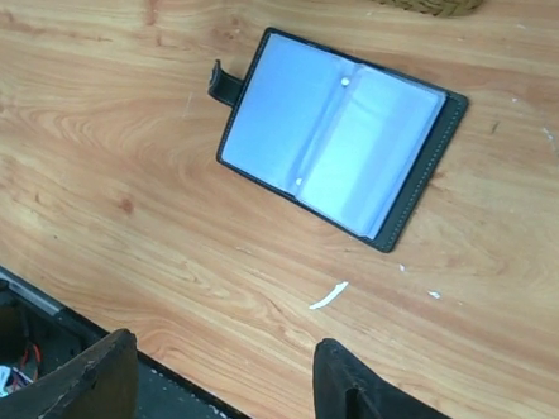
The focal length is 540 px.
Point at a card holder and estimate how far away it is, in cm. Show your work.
Pixel: (342, 128)
Edges: (283, 196), (355, 58)
Apparent size = √((355 − 283)² + (196 − 58)²) = 156 px
Actual size ≈ 10.1 cm
Depth = focal length × actual size ÷ apparent size = 540 × 10.1 ÷ 156 = 35.0 cm
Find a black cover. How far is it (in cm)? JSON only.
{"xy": [225, 85], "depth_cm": 40.3}
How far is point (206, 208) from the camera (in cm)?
43.0
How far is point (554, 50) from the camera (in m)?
0.293
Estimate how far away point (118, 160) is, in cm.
48.4
